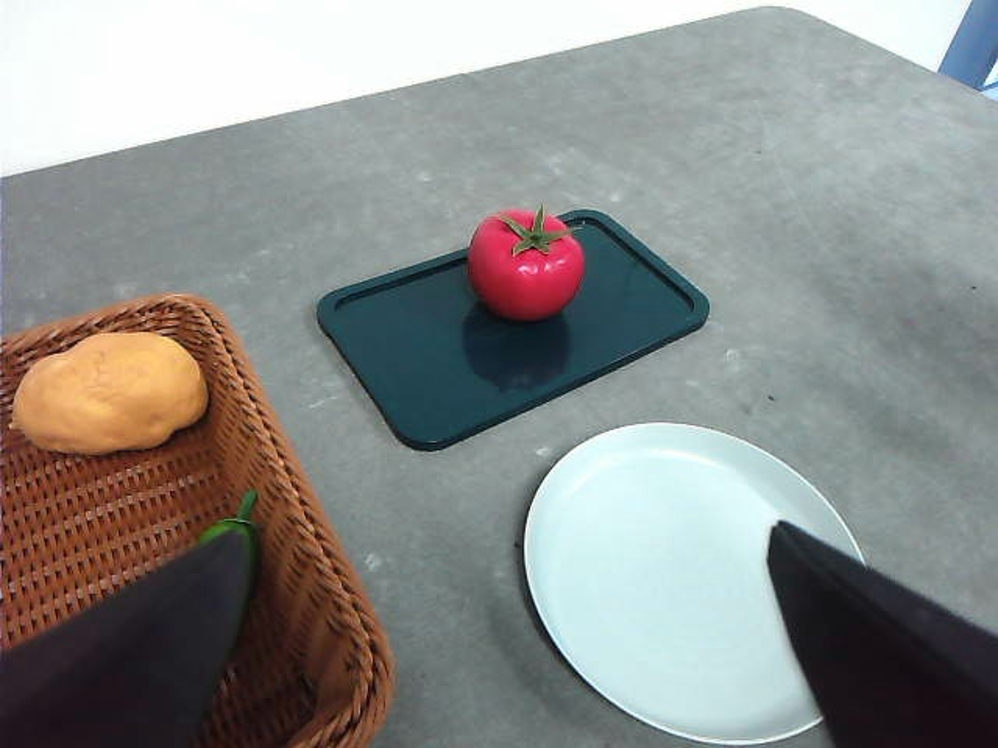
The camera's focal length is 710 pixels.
For a two-finger grasp, how wide is the tomato? Measure in inches. Tell me briefly.
Around 3.2 in across.
What's the camera depth reading for the tomato? Measure in inches. Answer in a sentence.
Its depth is about 18.9 in.
